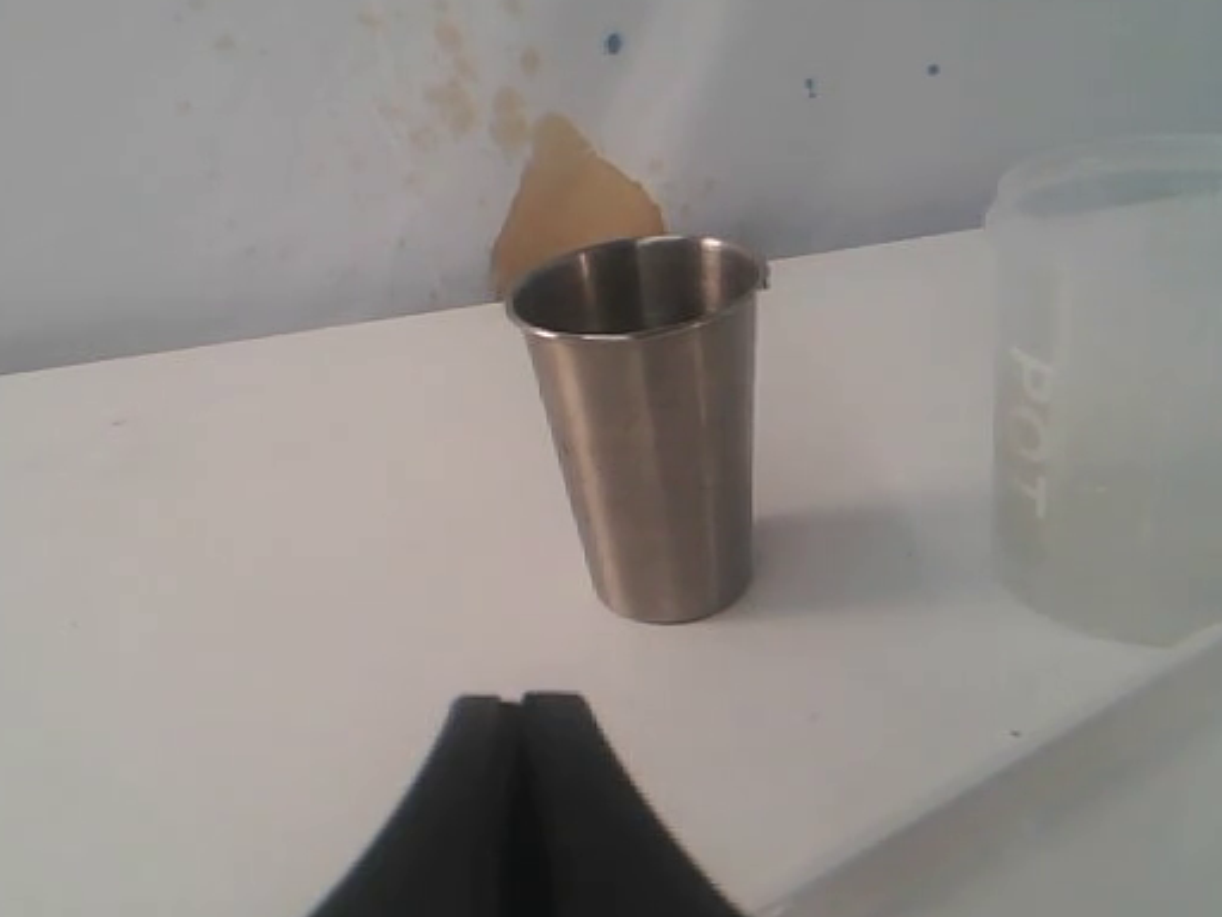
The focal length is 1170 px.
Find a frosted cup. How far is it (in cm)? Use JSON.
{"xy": [1130, 242], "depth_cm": 34.8}
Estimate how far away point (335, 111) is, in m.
0.74
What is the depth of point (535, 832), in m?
0.09
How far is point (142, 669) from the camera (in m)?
0.47
